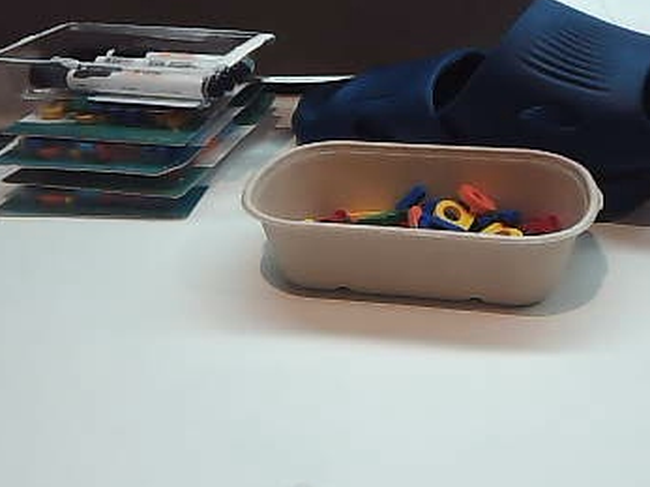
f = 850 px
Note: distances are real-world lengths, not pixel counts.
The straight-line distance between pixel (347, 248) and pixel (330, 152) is 10.6 centimetres.
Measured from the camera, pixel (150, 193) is 55.7 centimetres away.
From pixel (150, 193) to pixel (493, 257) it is 24.5 centimetres.
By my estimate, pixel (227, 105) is 61.6 centimetres from the camera.
